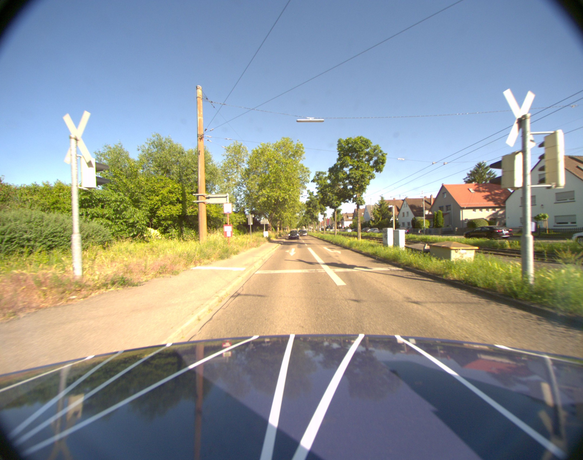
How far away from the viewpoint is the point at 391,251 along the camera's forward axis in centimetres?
1019

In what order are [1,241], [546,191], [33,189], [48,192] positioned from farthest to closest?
[48,192]
[33,189]
[1,241]
[546,191]

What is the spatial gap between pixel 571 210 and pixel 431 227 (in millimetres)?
20564

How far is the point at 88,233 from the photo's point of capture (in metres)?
9.80

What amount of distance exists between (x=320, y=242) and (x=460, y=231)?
72.1 ft

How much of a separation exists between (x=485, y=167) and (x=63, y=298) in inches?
3940

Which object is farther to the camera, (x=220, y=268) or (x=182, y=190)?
(x=182, y=190)

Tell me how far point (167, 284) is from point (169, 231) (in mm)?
13720

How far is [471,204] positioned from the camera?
122 feet

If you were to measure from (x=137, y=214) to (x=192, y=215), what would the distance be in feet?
12.8

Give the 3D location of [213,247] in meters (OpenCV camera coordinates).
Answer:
(-4.22, 0.82, 10.90)

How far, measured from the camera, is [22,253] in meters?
7.16

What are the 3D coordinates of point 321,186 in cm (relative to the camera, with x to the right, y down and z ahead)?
(523, -846, 3750)

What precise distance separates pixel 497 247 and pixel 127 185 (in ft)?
84.5

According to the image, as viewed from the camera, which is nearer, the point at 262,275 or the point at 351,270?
the point at 262,275

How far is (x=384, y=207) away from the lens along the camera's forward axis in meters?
60.4

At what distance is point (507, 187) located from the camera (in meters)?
4.50

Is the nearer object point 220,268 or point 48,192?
point 220,268

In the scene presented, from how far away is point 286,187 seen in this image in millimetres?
30635

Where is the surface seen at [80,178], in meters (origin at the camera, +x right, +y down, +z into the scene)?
(-5.14, -1.32, 4.96)

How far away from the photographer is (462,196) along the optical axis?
3868 cm

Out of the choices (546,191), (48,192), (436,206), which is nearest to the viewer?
(546,191)

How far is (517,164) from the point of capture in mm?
4420
